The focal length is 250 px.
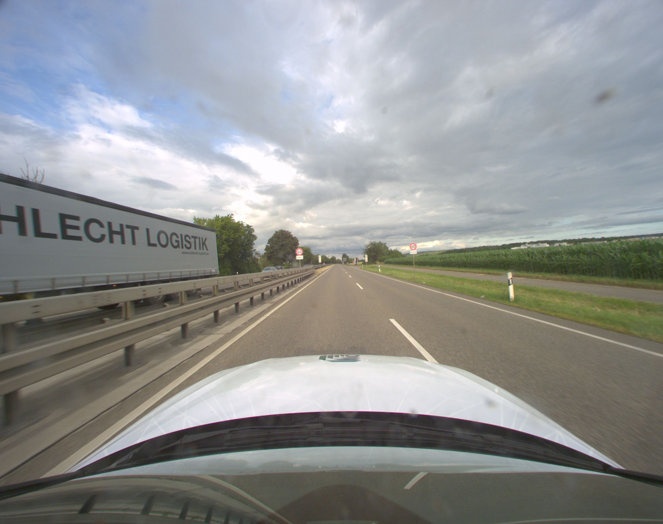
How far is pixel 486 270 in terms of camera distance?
23.6 metres

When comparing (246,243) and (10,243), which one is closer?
(10,243)

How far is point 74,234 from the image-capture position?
24.8 feet

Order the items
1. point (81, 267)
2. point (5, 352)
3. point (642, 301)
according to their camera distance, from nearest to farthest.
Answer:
1. point (5, 352)
2. point (81, 267)
3. point (642, 301)

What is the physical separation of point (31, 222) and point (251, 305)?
6.03 m

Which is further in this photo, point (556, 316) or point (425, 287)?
point (425, 287)

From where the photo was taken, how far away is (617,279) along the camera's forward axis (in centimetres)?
1223

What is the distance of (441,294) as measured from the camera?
36.7 feet

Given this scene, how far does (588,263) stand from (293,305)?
1725 cm

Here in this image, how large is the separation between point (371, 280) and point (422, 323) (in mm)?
14803

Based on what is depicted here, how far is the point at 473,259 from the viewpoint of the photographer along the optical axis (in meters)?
26.8

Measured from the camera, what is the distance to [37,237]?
21.5ft

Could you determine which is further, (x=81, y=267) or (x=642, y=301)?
(x=642, y=301)

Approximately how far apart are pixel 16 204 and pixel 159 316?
20.0 feet

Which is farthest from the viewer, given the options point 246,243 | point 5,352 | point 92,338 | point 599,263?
point 246,243

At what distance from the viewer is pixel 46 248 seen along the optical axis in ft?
22.1

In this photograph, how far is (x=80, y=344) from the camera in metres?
2.66

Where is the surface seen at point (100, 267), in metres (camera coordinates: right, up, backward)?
(-7.81, -0.24, -8.23)

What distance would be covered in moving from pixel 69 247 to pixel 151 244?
321 cm

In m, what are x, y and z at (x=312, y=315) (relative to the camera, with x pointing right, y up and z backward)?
(-0.70, -1.57, -7.25)

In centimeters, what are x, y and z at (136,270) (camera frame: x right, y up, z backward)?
(-788, -37, -978)

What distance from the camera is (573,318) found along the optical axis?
6106 mm

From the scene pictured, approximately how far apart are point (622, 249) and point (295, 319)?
18.2 metres
